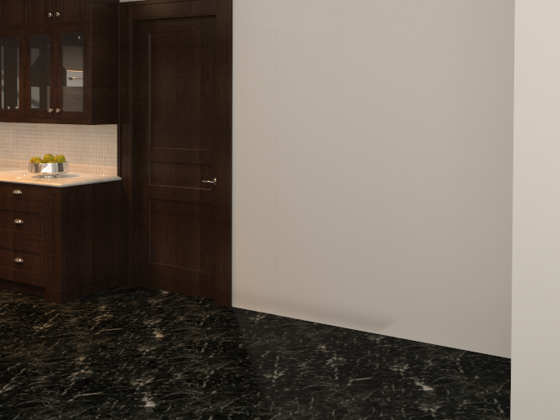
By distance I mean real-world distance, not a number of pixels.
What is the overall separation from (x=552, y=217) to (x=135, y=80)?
376 cm

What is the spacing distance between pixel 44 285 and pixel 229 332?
1.70 meters

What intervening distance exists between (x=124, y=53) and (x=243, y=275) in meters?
2.05

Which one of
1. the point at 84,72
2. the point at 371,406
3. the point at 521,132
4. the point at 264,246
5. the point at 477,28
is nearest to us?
the point at 521,132

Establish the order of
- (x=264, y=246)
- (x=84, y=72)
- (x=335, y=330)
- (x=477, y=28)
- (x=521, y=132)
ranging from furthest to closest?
(x=84, y=72)
(x=264, y=246)
(x=335, y=330)
(x=477, y=28)
(x=521, y=132)

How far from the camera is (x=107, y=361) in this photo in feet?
14.8

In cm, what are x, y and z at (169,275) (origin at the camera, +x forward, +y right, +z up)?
(605, -88, -51)

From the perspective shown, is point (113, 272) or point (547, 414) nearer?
point (547, 414)

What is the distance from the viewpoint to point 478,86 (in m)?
4.38

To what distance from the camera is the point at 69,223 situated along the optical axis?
5.73m

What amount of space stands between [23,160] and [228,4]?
8.69 ft

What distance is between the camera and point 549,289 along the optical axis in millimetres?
3308

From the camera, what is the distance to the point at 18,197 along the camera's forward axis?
5906 millimetres

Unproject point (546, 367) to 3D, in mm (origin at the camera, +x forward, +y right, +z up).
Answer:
(3367, 1192, -697)

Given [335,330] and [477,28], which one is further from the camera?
[335,330]

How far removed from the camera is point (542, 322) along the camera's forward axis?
3348mm

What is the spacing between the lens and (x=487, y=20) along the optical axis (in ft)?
14.1

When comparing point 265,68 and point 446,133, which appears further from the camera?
point 265,68

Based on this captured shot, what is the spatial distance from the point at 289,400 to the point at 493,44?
234cm

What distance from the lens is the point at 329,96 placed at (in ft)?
16.3

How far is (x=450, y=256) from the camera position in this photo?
4637mm

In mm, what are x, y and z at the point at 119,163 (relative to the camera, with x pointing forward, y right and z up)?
(6078, -1313, 383)

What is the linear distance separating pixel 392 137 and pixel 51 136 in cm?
327
